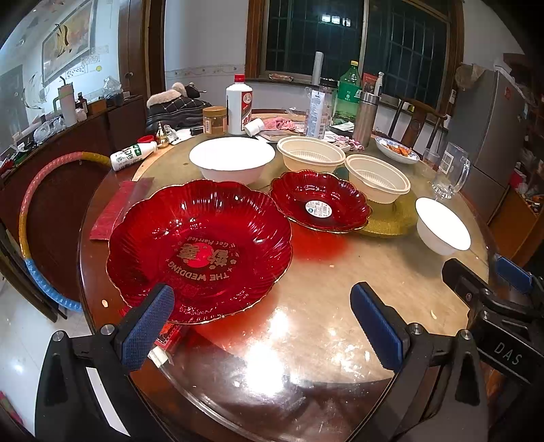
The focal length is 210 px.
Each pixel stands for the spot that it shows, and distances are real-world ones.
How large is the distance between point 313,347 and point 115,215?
1.235 feet

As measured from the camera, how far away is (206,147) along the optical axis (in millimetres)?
375

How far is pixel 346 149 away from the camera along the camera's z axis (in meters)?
0.538

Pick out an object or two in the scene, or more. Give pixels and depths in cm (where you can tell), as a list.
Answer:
- smaller red plate (319, 201): 34.4 cm
- hula hoop (37, 217)
- large red wedding plate (199, 251): 24.8 cm

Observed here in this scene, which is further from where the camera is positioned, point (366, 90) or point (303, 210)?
point (366, 90)

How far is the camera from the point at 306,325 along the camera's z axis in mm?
222

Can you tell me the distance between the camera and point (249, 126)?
21.58 inches

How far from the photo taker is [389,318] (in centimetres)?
7.1

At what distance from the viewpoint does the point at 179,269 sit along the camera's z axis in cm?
22.7

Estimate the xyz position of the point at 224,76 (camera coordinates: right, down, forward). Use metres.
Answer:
(-0.321, -1.261, 1.463)

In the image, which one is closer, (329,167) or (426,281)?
(426,281)

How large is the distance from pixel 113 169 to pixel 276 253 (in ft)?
1.780

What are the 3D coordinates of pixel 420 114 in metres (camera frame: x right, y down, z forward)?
(1.126, -0.767, 1.015)

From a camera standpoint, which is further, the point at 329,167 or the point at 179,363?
the point at 329,167

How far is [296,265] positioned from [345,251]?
8.7 centimetres

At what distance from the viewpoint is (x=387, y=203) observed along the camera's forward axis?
0.379 m

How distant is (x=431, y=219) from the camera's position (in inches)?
11.93

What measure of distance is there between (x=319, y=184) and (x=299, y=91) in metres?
1.513
